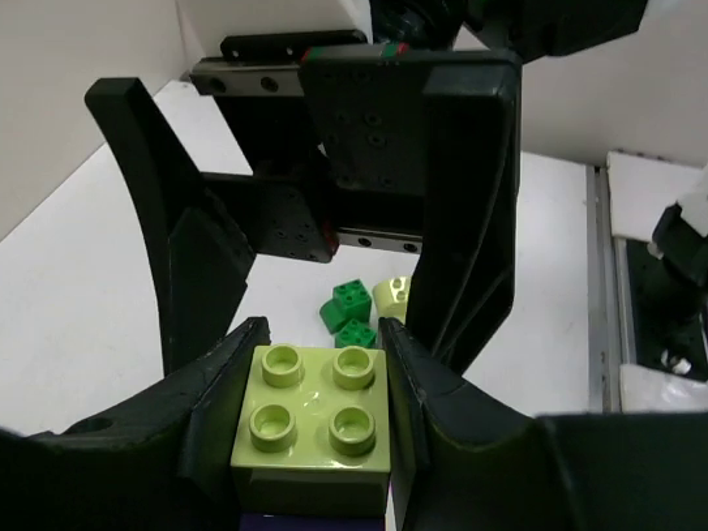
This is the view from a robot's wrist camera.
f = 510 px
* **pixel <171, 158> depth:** 17.8 centimeters
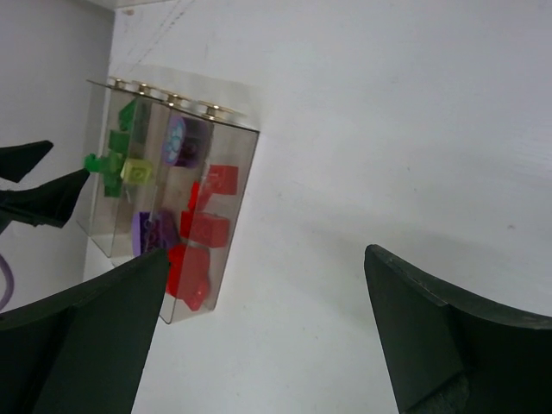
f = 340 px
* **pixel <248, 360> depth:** 37.0 centimeters
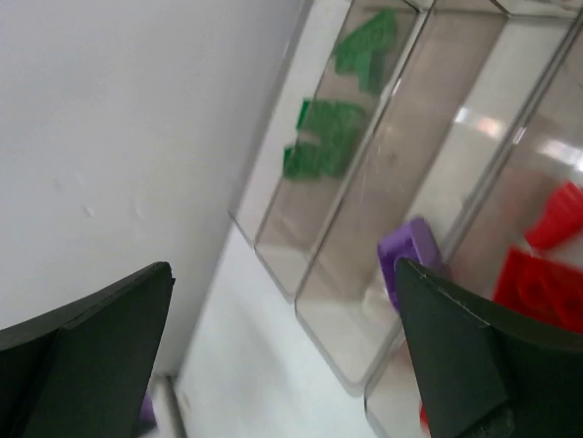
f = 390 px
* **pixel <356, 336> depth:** 26.5 centimeters
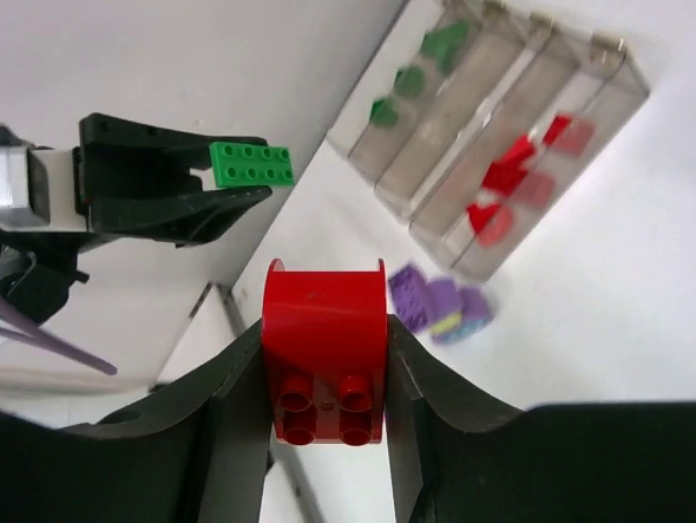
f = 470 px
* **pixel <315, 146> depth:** 87.3 centimeters
